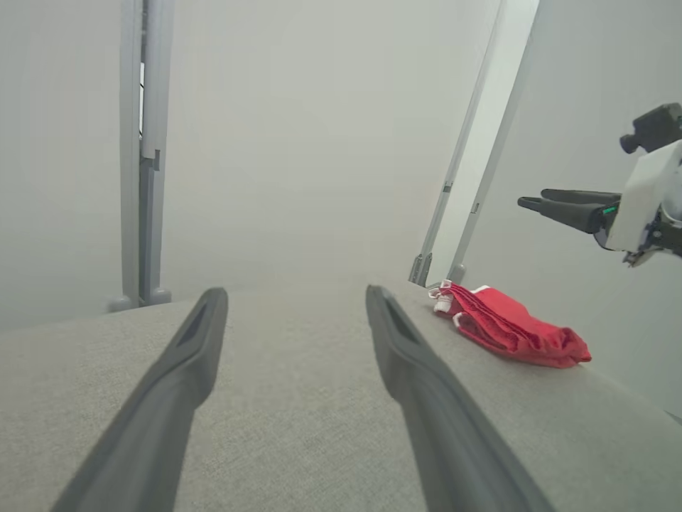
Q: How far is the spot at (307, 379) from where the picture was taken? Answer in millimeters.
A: I'd say 292 mm.
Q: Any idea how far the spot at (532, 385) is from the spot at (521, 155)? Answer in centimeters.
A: 88.0 cm
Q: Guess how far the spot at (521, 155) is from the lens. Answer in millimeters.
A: About 1074 mm.
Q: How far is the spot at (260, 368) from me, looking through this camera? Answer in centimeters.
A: Roughly 29.1 cm.
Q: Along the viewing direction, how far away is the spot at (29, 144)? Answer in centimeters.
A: Around 42.8 cm.
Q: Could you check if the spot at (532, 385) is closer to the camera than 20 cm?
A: No
